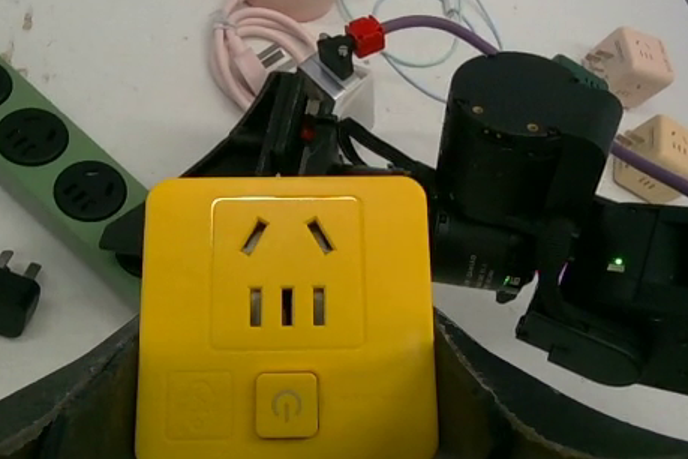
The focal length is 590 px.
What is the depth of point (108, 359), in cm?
10.5
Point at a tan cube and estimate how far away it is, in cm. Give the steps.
Pixel: (630, 59)
Edge pixels: (608, 38), (659, 91)
Apparent span = √((659 - 608)² + (91 - 38)²) = 74 px
Actual span ≈ 7.3 cm
Distance from the camera = focal length × actual span / apparent span = 590 × 7.3 / 74 = 58.2 cm
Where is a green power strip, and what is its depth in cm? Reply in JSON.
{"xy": [35, 150], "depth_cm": 31.9}
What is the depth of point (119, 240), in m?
0.275
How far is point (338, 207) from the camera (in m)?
0.118
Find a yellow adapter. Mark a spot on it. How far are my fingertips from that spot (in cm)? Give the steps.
Where the fingertips would meet: pixel (296, 311), depth ≈ 14.8 cm
Yellow adapter: pixel (287, 315), depth ≈ 11.5 cm
Forward = object depth - fingertip depth = 11.5 - 14.8 = -3.3 cm
Right of the fingertips ≈ 0.0 cm
Down from the fingertips ≈ -0.5 cm
Straight-line distance = √(forward² + right² + down²) = √((-3.3)² + 0.0² + (-0.5)²) = 3.3 cm
